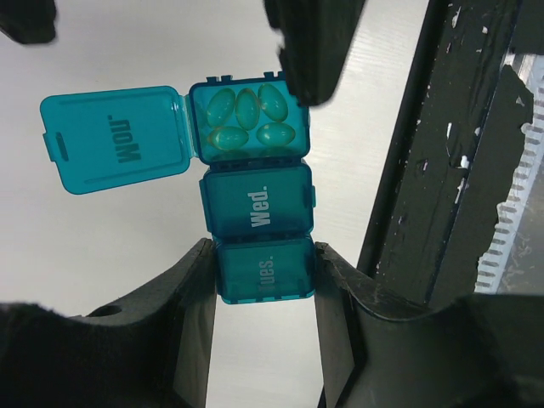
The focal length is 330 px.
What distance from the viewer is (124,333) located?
0.163 ft

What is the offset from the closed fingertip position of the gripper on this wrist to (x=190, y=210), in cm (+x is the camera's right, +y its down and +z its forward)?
(-6.9, -1.4, 14.6)

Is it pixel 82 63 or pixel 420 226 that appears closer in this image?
pixel 82 63

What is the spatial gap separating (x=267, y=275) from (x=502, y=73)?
297 millimetres

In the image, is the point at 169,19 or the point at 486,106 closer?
the point at 169,19

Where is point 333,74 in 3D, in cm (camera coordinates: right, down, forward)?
(1.1, -2.5, 6.2)

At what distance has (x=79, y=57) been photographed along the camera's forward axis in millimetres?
268

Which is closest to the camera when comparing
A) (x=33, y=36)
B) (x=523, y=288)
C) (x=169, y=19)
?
(x=33, y=36)

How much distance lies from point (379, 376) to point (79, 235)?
0.298 metres

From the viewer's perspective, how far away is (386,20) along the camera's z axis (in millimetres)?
280

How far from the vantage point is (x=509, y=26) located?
285mm

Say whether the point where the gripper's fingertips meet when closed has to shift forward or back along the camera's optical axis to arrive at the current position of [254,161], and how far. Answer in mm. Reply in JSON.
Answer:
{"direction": "back", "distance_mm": 32}

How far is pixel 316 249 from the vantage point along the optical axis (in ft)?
0.424

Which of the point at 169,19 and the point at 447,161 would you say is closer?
the point at 169,19

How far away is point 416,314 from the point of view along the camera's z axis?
0.218ft

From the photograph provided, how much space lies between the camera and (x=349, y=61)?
0.283 meters

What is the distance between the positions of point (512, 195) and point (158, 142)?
1.092ft

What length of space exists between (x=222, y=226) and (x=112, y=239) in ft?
0.694

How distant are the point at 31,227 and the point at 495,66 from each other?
430 mm

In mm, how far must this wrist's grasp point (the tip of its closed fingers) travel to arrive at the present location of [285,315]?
192

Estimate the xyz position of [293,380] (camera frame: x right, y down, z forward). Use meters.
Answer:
(0.021, 0.175, 0.332)

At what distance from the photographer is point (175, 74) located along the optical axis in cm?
27.5

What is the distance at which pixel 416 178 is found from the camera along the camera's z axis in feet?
1.000

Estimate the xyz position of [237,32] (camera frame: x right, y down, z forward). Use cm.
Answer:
(-2.9, -14.3, 27.3)

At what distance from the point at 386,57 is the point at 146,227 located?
0.840ft

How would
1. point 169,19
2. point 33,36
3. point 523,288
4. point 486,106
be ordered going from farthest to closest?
point 523,288 → point 486,106 → point 169,19 → point 33,36

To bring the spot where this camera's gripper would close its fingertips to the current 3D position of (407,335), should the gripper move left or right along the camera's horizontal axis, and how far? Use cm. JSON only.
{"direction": "right", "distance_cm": 2.3}
